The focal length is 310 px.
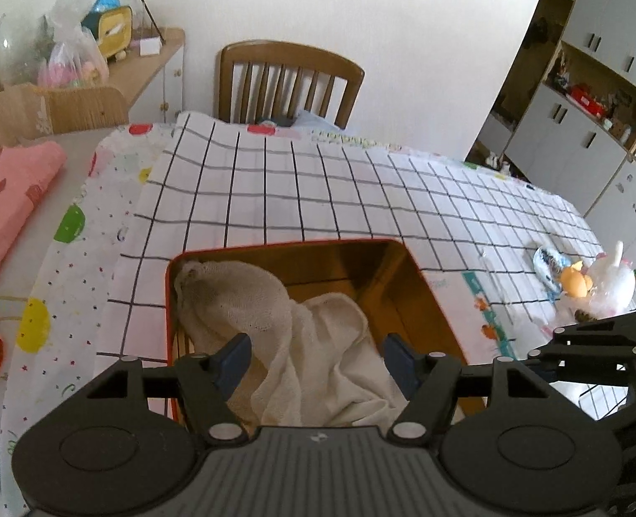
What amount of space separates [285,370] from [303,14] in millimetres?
1057

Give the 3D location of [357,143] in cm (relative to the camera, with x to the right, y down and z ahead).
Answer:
(6.3, -18.2, 47.3)

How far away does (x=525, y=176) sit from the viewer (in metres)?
2.18

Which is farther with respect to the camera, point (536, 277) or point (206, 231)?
point (536, 277)

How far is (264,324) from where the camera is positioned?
188mm

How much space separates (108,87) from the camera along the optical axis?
35.0 cm

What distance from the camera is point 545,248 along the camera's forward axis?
0.41m

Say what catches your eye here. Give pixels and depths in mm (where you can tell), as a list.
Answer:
- plush toys (601, 278)
- red tin (405, 270): 247 mm
- white cloth (305, 341): 182 mm

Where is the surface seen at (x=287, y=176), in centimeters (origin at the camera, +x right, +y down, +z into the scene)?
(-3.8, -10.1, 37.5)

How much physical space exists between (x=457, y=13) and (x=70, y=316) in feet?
4.42

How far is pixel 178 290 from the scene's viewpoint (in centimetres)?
20.4

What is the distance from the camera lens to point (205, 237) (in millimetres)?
287

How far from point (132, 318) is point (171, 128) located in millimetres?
315

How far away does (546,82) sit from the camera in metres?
1.77

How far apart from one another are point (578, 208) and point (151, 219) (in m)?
2.54

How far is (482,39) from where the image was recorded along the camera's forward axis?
896mm

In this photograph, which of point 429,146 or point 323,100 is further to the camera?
point 429,146

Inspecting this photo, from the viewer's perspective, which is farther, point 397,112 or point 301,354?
point 397,112
